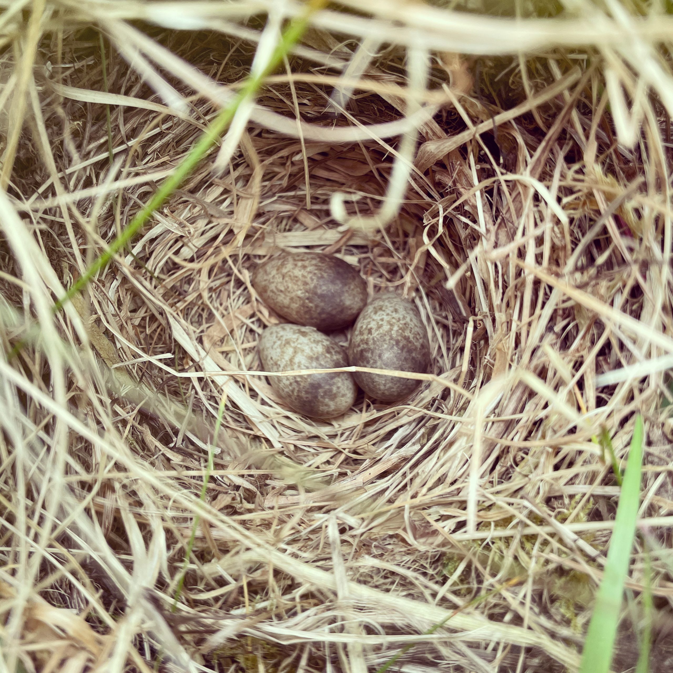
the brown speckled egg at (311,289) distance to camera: 13cm
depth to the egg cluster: 14cm
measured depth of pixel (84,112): 12cm
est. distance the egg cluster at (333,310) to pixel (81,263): 5cm
